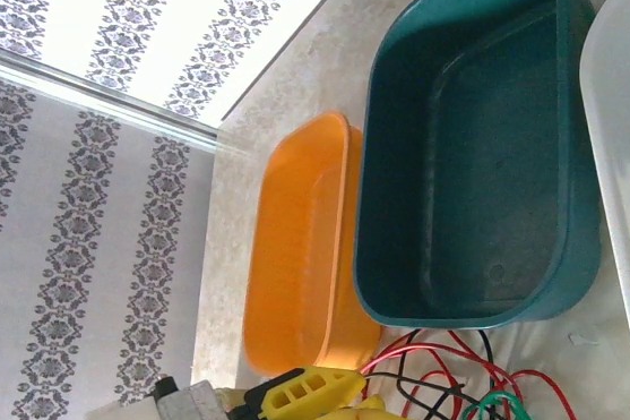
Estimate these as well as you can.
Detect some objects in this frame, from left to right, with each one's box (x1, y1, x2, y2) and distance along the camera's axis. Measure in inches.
1. orange plastic bin: [243, 112, 380, 376]; 19.4 in
2. red wire: [361, 342, 523, 400]; 11.1 in

